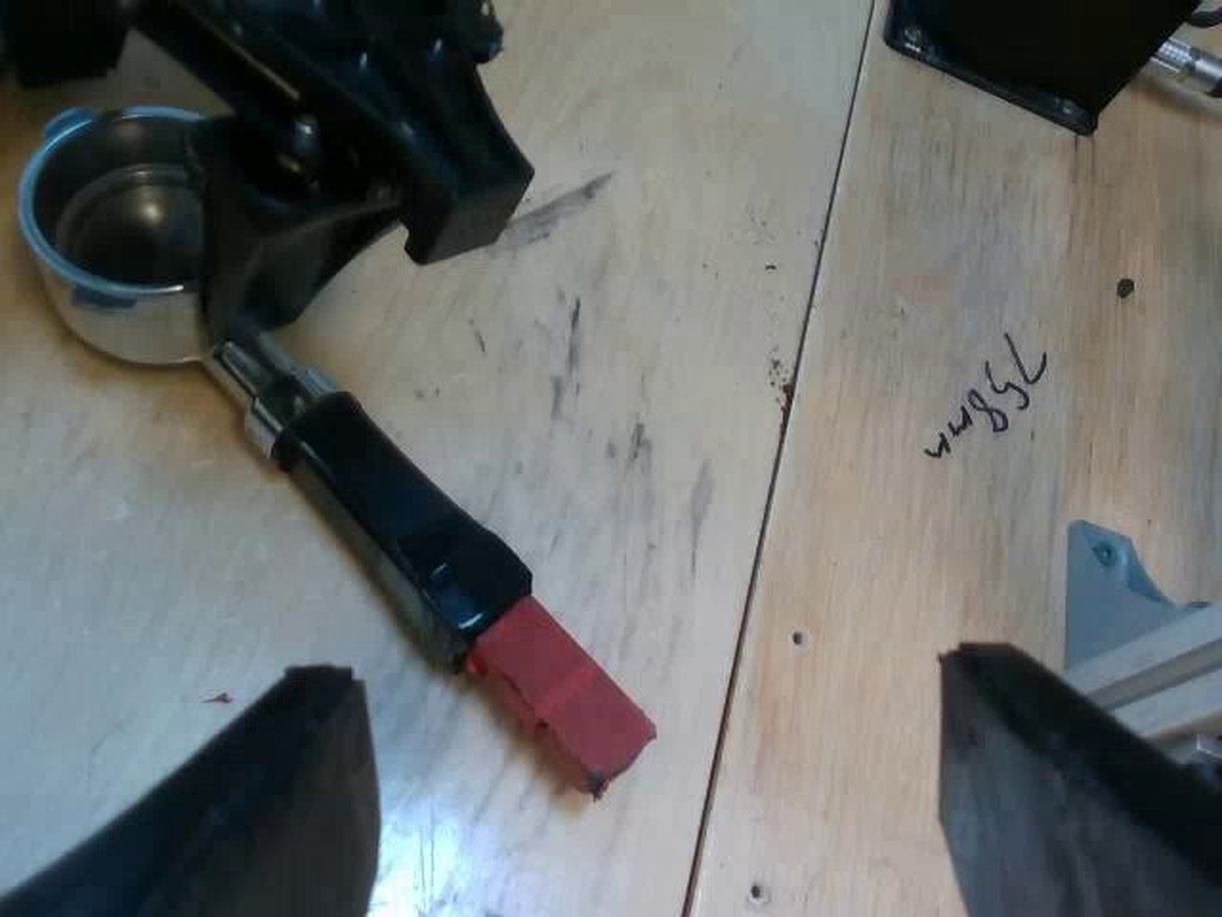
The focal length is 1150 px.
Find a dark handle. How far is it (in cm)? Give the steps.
Position in the image: (451, 574)
Endpoints: (292, 420), (493, 621)
Apparent size = √((493 - 292)² + (621 - 420)²) = 284 px
Physical size ≈ 7.1 cm
Distance = focal length × physical size / apparent size = 1150 × 7.1 / 284 = 28.8 cm
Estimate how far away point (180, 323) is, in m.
0.283
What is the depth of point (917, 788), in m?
0.321
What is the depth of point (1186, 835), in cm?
8.0
